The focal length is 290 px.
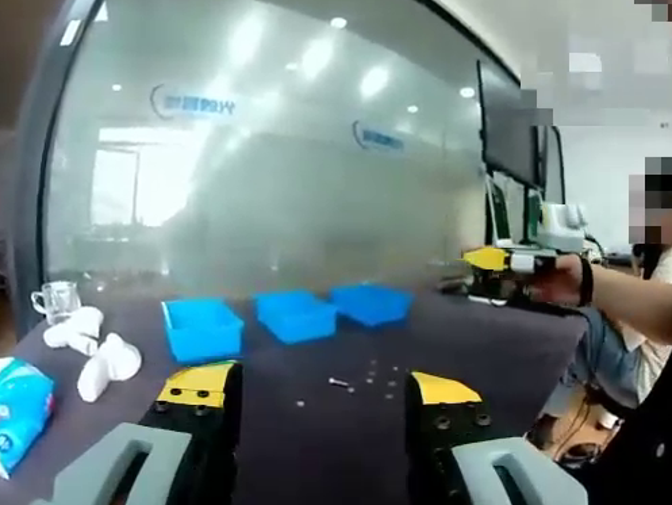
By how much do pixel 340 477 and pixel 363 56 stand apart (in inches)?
46.00

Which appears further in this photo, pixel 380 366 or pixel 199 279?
pixel 199 279

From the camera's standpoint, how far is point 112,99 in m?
0.50

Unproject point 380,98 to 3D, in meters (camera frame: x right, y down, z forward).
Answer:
(0.169, -0.572, 0.950)

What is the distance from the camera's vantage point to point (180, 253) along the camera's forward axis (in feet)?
2.16

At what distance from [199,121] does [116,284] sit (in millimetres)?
478

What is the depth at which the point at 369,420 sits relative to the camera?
27.9cm

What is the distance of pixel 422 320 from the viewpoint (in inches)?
26.04

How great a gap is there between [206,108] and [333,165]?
42.5 centimetres

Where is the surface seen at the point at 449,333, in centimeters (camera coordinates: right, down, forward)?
(24.4, 17.4, 56.5)

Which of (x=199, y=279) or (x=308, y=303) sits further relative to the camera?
(x=199, y=279)

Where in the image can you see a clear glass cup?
[57, 299]

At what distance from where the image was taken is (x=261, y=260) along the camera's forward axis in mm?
781

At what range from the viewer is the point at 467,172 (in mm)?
1283

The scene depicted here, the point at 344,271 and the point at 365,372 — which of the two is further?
the point at 344,271

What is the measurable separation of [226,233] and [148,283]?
0.826 ft

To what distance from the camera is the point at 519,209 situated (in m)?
1.36

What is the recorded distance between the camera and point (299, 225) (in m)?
0.83
